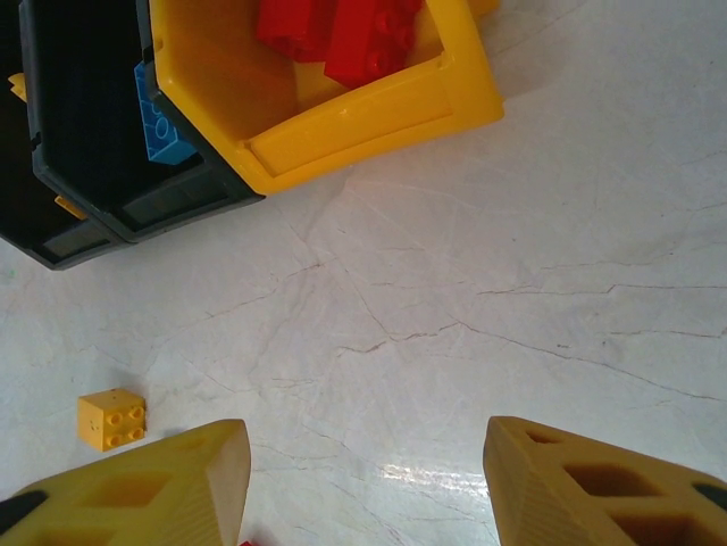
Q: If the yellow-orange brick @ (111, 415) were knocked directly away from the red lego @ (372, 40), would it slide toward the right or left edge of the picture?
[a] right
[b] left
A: b
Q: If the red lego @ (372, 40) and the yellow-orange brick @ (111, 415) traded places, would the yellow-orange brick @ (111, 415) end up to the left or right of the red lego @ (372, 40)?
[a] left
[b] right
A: b
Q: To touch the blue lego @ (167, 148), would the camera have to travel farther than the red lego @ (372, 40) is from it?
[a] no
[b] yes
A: b
